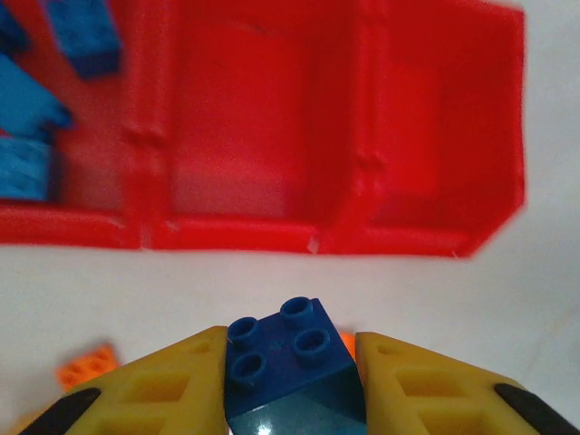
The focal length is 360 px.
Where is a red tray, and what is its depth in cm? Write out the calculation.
Position in the image: (263, 234)
Edge pixels: (69, 128), (521, 128)
Size in pixels = 521 - 69 = 452 px
Physical size ≈ 30.3 cm
Depth = focal length · physical size / size in pixels = 360 · 30.3 / 452 = 24.1 cm
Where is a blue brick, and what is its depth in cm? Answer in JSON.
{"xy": [288, 363], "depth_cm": 8.4}
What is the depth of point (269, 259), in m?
0.27
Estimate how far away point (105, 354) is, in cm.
22.3
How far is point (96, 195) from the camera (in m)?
0.23
